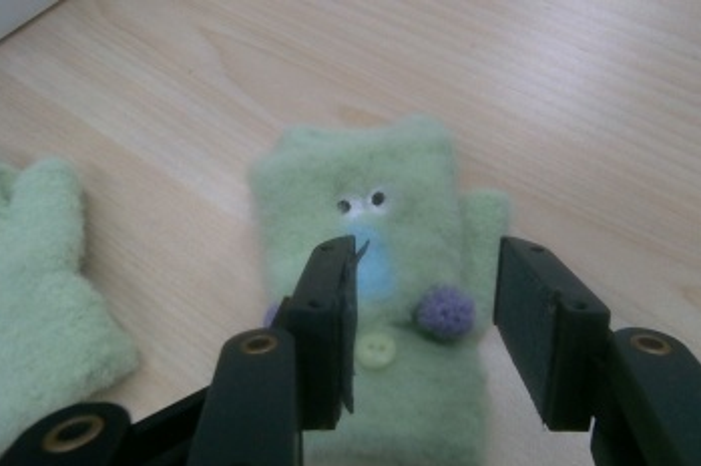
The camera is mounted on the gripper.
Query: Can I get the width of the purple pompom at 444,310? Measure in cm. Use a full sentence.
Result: The width across the purple pompom at 444,310 works out to 1.6 cm.
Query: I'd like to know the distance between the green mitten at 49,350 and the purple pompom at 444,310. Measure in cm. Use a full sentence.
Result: The Euclidean distance from the green mitten at 49,350 to the purple pompom at 444,310 measures 11.0 cm.
